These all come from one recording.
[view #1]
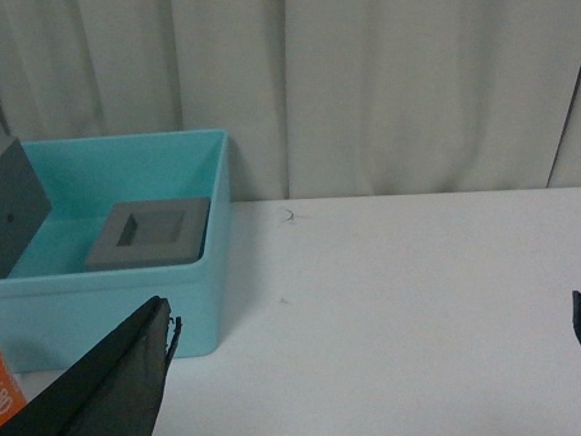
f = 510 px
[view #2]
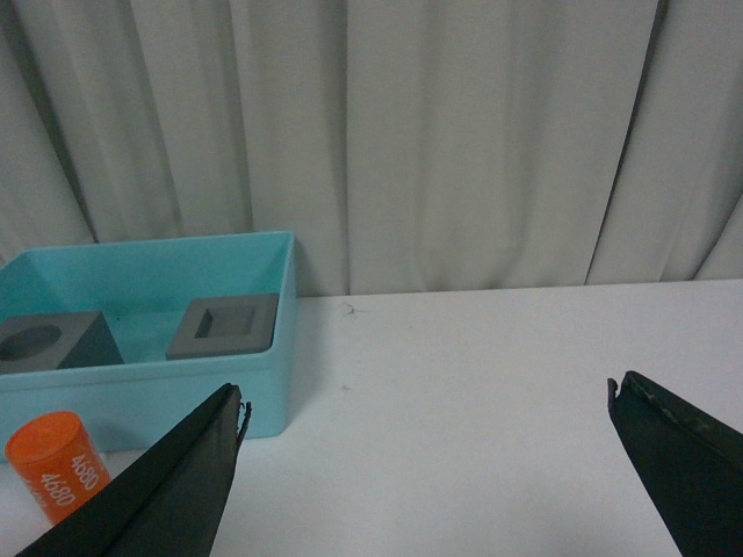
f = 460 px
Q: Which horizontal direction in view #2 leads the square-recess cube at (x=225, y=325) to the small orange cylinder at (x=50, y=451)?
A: left
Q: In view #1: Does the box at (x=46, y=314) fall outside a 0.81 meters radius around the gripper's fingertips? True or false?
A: false
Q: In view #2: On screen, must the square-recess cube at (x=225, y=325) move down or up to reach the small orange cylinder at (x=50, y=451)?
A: down
